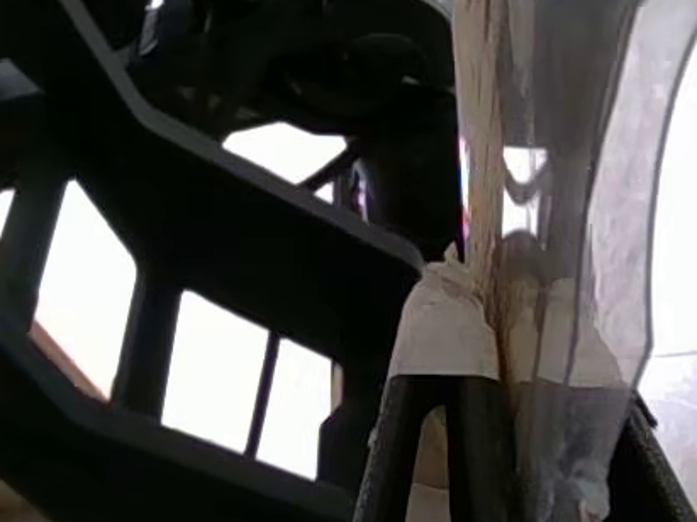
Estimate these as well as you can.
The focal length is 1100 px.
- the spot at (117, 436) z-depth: 203mm.
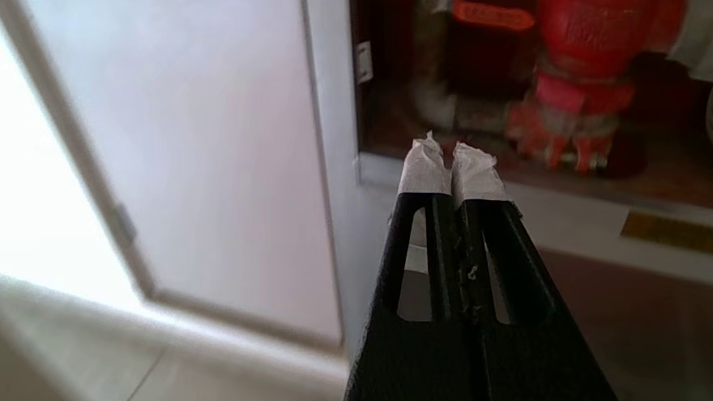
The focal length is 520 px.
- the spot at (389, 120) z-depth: 581mm.
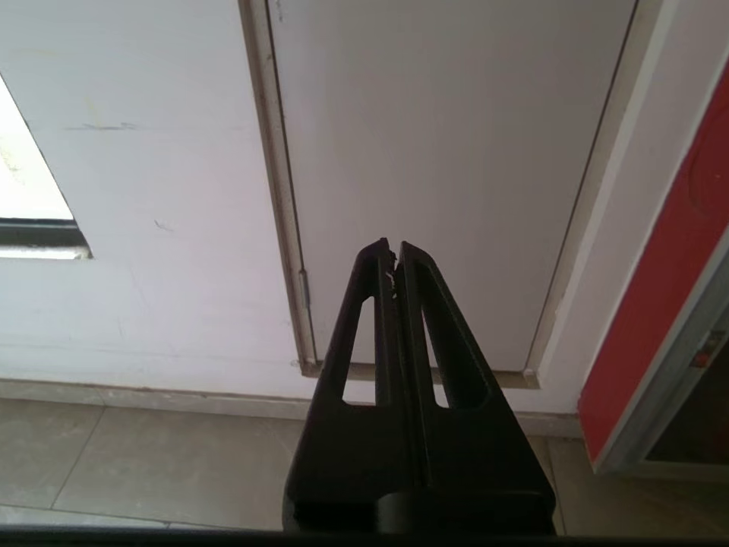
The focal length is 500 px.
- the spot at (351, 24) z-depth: 726mm.
